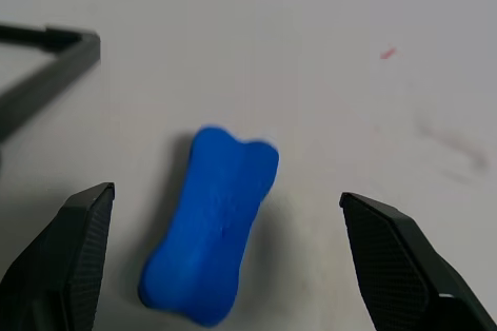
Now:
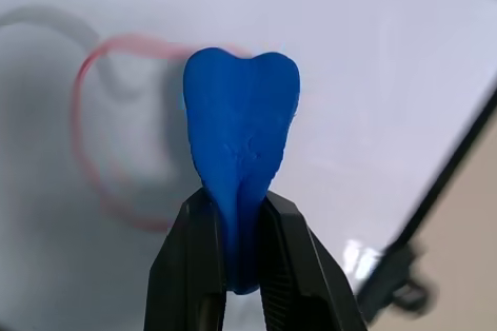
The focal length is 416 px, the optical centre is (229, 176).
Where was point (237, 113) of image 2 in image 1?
moved
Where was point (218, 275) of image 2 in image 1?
on the gripper
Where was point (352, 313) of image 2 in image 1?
on the gripper
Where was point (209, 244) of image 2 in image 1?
on the gripper
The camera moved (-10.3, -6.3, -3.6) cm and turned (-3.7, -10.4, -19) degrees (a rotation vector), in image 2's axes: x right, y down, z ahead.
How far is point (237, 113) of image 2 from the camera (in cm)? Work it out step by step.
In image 1: it moved, so can't triangulate
Depth by eye ≈ 12.1 cm
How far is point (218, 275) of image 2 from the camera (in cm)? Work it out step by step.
In image 1: it moves with the camera, so can't triangulate
Depth by eye ≈ 8.8 cm
